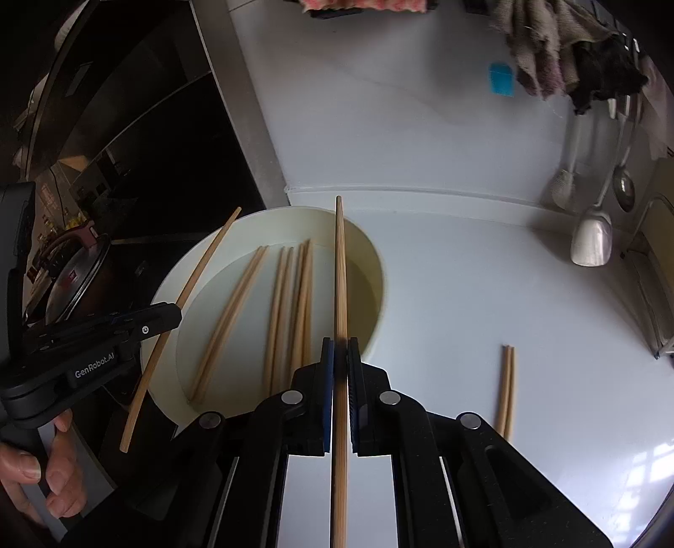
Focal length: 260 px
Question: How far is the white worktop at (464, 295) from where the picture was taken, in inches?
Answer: 11.6 in.

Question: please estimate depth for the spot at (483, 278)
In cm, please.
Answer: 30.3 cm.

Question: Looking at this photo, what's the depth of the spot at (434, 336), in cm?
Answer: 27.0 cm.

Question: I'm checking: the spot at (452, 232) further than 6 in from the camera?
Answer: Yes.

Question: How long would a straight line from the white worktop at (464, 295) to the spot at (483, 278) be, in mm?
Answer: 42 mm.

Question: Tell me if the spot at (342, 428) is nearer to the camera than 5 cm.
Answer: No.

